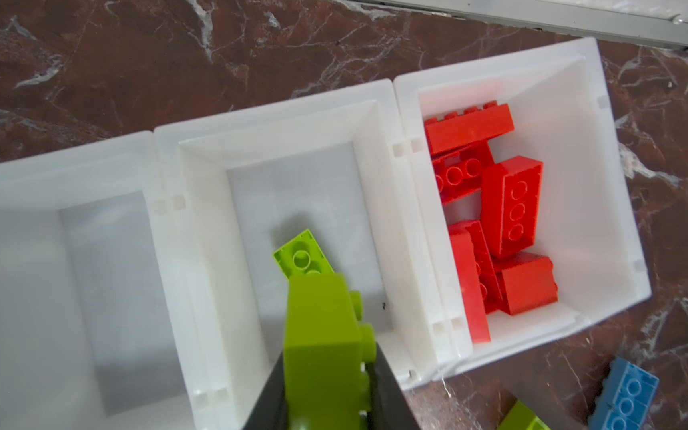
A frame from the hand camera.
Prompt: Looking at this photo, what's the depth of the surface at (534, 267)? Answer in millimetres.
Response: 201 millimetres

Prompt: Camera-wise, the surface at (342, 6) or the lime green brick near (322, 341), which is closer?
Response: the lime green brick near (322, 341)

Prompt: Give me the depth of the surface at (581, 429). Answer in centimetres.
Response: 24.8 centimetres

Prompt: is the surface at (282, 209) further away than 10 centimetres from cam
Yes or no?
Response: yes

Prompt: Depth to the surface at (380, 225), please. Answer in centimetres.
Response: 18.6 centimetres

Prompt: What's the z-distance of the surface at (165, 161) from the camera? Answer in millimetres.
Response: 123 millimetres

